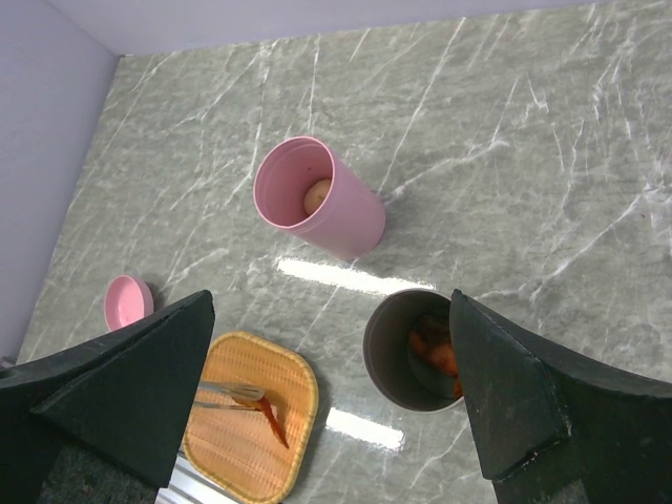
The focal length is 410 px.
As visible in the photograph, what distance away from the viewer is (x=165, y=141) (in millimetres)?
798

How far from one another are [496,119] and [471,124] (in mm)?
30

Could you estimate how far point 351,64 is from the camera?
65.2 cm

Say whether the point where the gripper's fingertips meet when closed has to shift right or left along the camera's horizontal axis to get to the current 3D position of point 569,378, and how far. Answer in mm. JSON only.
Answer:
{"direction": "right", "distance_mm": 46}

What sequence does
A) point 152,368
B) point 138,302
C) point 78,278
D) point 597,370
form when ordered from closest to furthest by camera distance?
point 597,370 → point 152,368 → point 138,302 → point 78,278

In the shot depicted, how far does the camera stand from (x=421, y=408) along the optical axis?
35.3 centimetres

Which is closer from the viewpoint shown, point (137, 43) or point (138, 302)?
point (138, 302)

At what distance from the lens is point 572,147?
0.485 m

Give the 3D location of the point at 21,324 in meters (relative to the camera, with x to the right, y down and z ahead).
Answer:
(-0.677, 0.158, 0.857)

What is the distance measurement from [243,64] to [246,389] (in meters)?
0.569

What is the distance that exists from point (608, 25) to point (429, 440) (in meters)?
0.545

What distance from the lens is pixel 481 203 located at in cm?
51.5

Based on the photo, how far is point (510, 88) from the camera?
21.02 inches

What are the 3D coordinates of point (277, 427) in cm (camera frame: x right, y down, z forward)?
(-8.6, 23.1, 53.4)

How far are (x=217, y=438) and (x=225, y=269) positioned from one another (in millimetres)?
249

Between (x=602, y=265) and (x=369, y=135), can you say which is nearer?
(x=602, y=265)

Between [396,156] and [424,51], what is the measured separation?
16.7cm

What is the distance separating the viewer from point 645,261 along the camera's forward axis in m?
0.428

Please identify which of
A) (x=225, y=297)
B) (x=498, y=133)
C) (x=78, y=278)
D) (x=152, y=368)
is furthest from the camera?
(x=78, y=278)

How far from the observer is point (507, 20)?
55.9 centimetres

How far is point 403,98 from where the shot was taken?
59.8cm

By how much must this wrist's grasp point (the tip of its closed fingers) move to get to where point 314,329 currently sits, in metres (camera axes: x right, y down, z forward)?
(-0.035, 0.091, 0.420)

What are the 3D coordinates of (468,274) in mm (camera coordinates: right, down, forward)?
(152, 30, 500)

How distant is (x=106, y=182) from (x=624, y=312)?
0.912 m

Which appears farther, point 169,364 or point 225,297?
point 225,297

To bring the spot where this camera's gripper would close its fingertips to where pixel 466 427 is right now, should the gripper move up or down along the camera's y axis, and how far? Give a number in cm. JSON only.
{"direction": "down", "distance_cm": 18.2}

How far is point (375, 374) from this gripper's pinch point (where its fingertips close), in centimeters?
24.3
